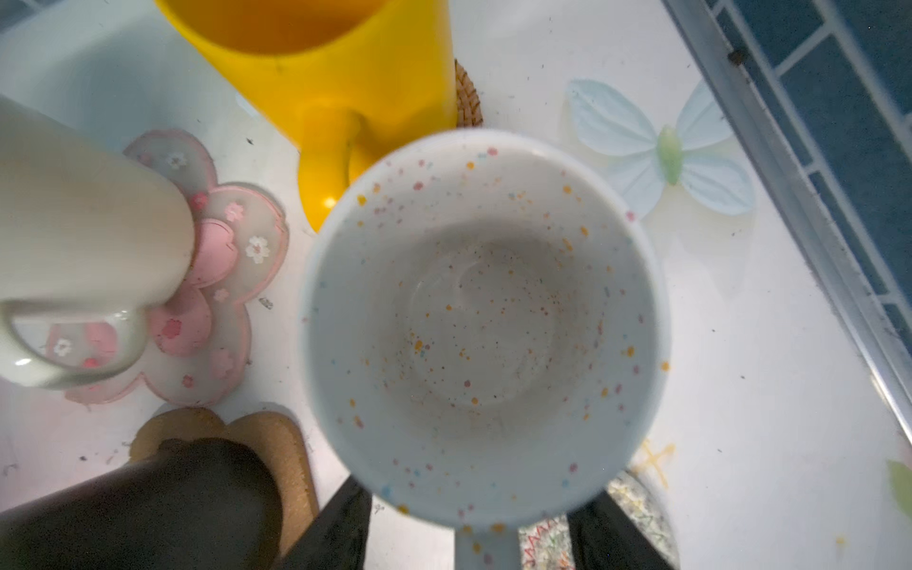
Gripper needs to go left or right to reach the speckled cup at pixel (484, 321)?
right

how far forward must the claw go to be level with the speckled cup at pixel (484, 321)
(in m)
0.085 meters

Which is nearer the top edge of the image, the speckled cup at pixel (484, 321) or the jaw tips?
the speckled cup at pixel (484, 321)

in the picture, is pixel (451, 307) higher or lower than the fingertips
higher

